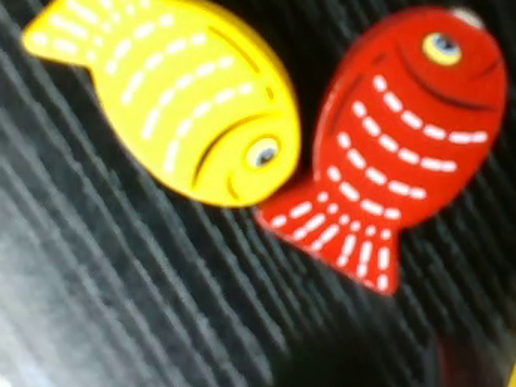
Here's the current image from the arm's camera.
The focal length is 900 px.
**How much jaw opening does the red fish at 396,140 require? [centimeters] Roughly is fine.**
About 2 cm

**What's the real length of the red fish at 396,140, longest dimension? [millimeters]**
About 40 mm

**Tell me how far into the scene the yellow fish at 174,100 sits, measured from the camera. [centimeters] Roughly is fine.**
About 12 cm

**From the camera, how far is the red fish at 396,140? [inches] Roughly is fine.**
About 5 in

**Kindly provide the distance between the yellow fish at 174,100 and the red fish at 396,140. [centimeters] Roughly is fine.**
About 3 cm

